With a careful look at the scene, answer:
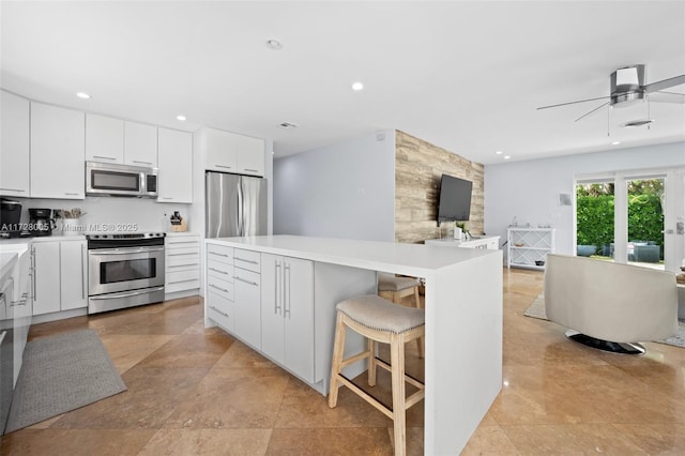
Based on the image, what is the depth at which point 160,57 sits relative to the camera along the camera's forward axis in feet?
7.27

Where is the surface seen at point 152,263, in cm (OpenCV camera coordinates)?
(-237, 45, 363)

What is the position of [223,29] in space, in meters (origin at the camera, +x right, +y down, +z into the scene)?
(-0.78, -1.30, 1.91)

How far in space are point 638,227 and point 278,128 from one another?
257 inches

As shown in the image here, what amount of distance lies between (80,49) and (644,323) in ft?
15.1

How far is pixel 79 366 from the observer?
2.09 meters

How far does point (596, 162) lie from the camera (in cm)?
557

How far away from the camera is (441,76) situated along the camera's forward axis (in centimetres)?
253

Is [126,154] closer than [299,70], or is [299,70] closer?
[299,70]

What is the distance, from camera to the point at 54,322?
304 centimetres

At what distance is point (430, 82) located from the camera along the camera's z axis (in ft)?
8.71

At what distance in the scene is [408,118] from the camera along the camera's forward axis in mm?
3625

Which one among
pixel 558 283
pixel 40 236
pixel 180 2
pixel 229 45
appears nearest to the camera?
pixel 180 2

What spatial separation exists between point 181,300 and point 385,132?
3603 millimetres

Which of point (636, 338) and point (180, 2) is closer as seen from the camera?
point (180, 2)

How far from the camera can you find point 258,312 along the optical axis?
2.08 m

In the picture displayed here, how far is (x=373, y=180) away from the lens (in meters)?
4.32

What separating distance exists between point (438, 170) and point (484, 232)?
9.18ft

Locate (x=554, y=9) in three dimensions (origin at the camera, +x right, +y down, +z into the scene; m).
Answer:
(1.25, -1.29, 1.71)

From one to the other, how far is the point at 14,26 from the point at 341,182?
11.9 feet

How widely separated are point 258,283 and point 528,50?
8.51 feet

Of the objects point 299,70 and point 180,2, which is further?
point 299,70

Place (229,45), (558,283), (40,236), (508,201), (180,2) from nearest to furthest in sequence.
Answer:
(180,2) → (229,45) → (558,283) → (40,236) → (508,201)
